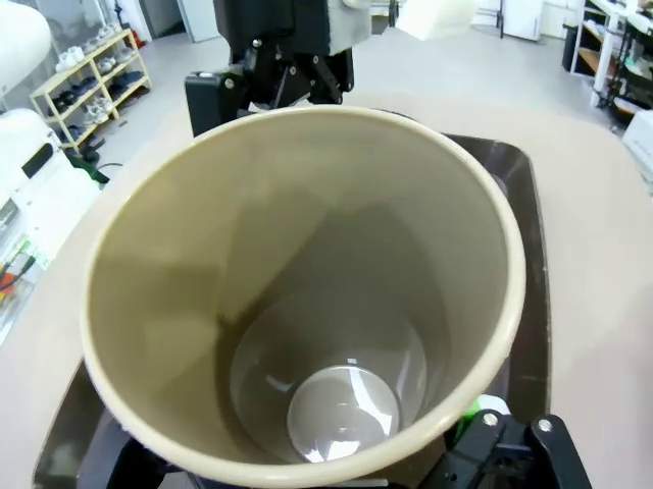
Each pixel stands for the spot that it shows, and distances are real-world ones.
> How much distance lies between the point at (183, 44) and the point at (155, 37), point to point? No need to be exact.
80cm
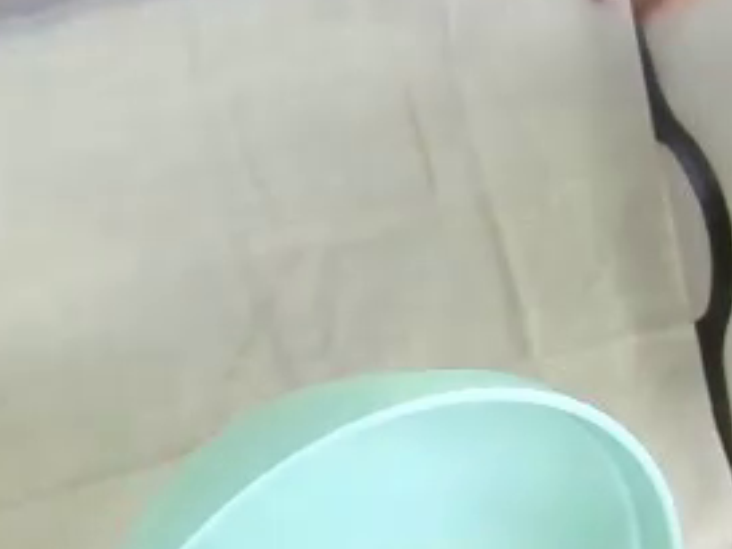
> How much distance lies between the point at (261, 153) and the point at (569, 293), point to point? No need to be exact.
15cm
